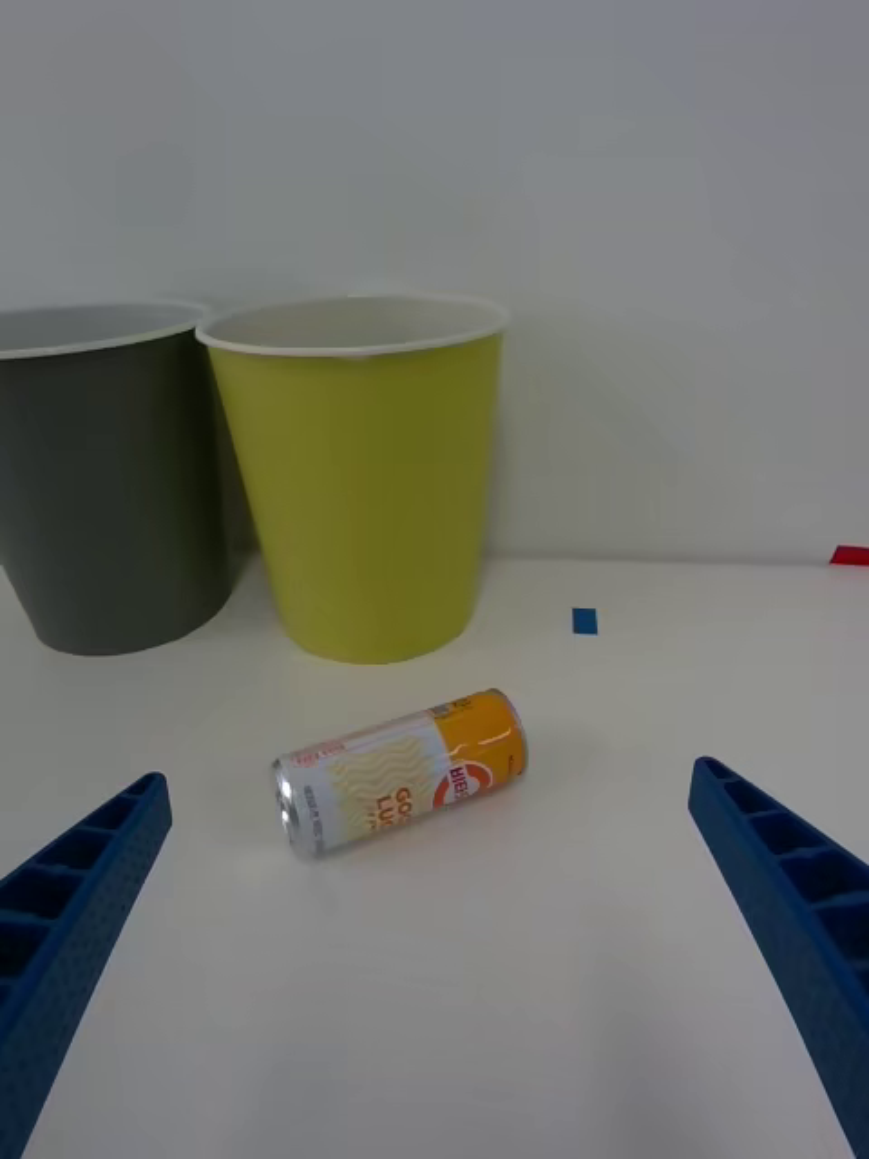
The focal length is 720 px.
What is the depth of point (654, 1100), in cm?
27.0
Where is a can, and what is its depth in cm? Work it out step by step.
Location: (404, 770)
Opposite edges: (280, 813), (522, 732)
Size in the image = sqrt((522 - 280)^2 + (813 - 732)^2) = 255 px
Physical size ≈ 13.4 cm
Depth = focal length * physical size / size in the image = 720 * 13.4 / 255 = 37.8 cm
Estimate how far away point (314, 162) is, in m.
0.515
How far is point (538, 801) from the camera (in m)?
0.403
